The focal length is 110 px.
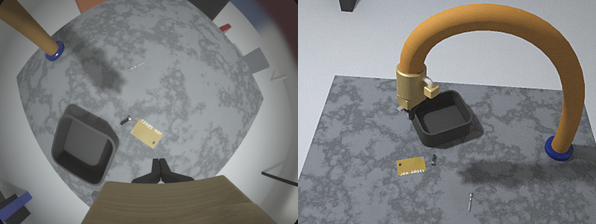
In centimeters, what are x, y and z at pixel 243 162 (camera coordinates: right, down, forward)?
(153.9, 82.5, 127.8)

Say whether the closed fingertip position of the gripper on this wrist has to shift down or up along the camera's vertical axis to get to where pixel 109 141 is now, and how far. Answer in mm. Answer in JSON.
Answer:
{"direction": "down", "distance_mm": 38}

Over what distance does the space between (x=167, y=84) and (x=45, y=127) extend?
0.46 metres

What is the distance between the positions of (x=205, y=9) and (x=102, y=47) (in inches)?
62.02

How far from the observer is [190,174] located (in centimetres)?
34.1

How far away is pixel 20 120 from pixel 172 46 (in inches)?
82.53

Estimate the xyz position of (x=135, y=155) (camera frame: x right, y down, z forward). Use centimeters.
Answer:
(-4.0, 12.9, 32.4)

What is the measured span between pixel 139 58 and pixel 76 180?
1.554 ft

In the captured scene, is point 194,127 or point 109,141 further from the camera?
point 194,127

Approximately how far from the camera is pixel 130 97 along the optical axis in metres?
0.33

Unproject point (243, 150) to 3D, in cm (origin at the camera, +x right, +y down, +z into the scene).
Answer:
(148.0, 60.3, 128.5)

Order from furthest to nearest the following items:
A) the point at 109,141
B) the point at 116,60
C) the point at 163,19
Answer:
the point at 163,19
the point at 116,60
the point at 109,141

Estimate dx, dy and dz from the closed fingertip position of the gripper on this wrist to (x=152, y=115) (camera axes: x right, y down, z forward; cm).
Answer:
(0.2, -3.9, 23.1)

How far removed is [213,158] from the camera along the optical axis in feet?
1.17

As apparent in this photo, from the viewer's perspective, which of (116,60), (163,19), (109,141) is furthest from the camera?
(163,19)

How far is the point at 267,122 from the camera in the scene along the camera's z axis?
143.0 centimetres

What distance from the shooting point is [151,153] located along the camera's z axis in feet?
1.08

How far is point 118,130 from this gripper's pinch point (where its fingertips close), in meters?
0.24

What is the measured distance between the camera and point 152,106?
13.35 inches

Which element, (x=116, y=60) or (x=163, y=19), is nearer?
(x=116, y=60)

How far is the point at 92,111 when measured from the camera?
12.43 inches

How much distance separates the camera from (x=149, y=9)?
36.5cm

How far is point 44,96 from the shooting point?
0.29 m

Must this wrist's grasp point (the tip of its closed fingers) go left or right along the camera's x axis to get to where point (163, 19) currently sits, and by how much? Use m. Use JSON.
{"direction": "right", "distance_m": 0.052}

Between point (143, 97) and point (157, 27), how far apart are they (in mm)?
290

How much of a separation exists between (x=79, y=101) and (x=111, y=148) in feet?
0.58
